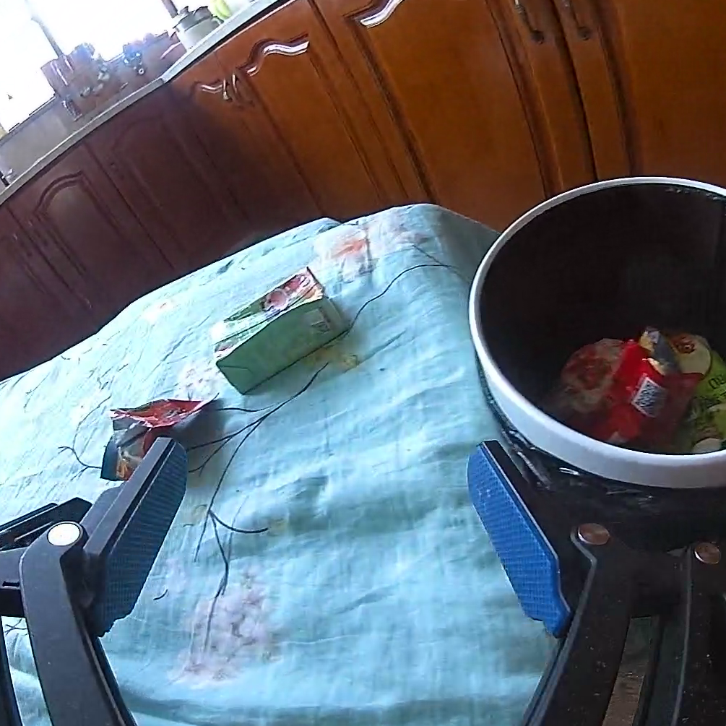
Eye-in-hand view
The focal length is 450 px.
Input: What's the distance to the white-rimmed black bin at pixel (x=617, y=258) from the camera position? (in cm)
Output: 24.8
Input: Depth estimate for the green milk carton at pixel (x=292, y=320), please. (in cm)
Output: 28.1
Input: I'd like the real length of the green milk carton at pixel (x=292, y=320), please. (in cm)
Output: 8.3
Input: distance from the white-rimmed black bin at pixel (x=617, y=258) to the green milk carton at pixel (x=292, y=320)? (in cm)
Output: 22.2
